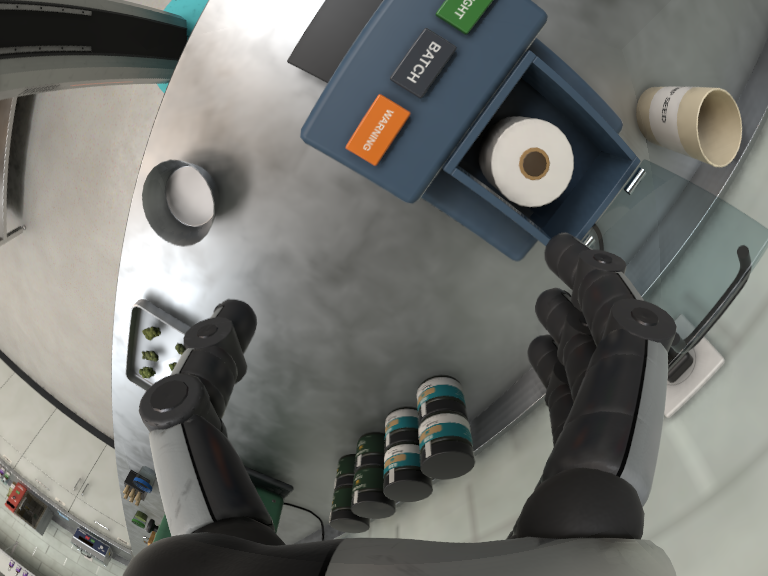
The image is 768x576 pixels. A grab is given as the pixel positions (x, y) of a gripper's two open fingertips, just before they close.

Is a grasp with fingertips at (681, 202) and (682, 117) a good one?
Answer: No

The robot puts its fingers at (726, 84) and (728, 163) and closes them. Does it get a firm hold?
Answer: No

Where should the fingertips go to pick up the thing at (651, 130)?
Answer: [[697, 165], [701, 82]]

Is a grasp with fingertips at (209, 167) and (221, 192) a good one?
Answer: No

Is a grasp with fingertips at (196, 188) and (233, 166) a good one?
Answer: Yes

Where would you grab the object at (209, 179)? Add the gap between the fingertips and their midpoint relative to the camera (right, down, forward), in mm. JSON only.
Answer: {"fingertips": [[205, 185], [226, 173]], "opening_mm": 33, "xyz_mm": [-190, -122, 354]}

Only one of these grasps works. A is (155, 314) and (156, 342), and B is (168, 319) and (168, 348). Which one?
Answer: A

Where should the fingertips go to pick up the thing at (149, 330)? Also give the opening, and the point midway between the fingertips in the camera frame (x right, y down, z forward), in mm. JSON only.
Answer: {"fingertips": [[146, 318], [163, 338]], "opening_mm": 42, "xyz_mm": [-356, 63, 466]}

